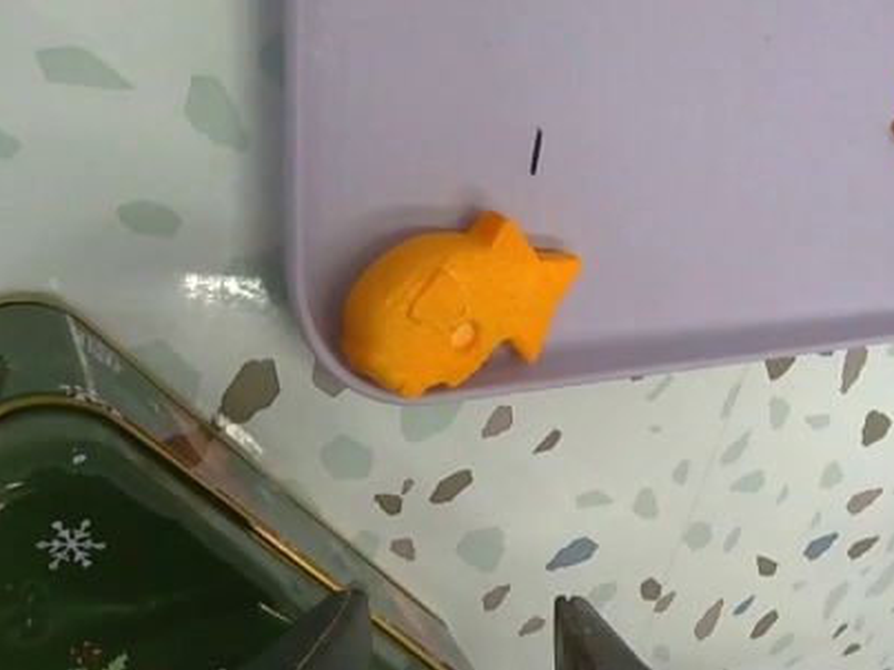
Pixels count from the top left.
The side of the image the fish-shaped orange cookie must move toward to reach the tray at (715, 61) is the right.
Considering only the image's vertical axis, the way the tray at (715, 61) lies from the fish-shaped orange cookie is up.
